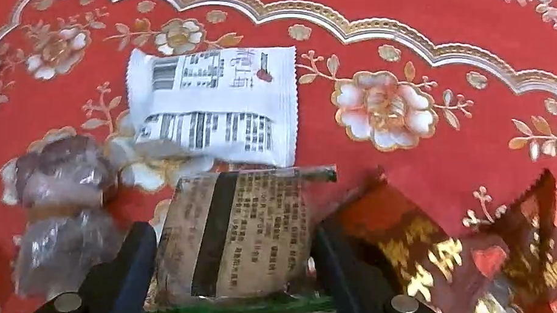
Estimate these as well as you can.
the white labelled packet estimated length:
3.1 inches
more remote of the red-gold packets and the white labelled packet:
the white labelled packet
